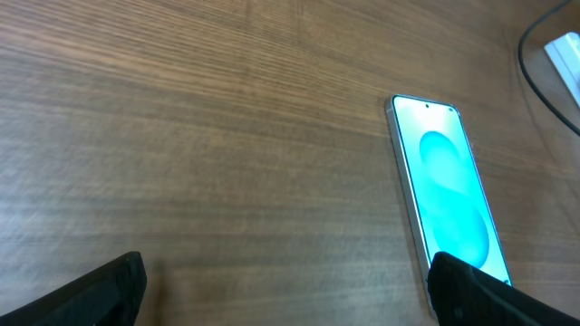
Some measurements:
Measure how much further back the surface at (x=469, y=121) is relative to the surface at (x=393, y=215). Reply in plain English. Answer: About 72 mm.
Would the surface at (x=323, y=210) be farther from the viewpoint than the surface at (x=30, y=286)? (Y/N) Answer: Y.
Guess how far the surface at (x=115, y=265) is from the lens. Reply in plain English. Answer: Approximately 80 mm.
